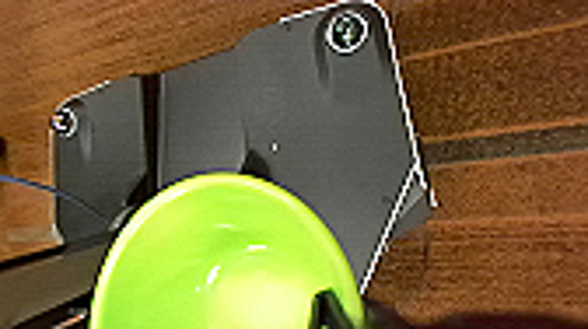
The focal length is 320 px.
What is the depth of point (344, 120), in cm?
43.4
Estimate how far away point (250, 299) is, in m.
0.16
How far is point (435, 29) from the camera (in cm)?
66.7
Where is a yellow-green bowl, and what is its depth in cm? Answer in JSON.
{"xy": [229, 257], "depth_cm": 17.3}
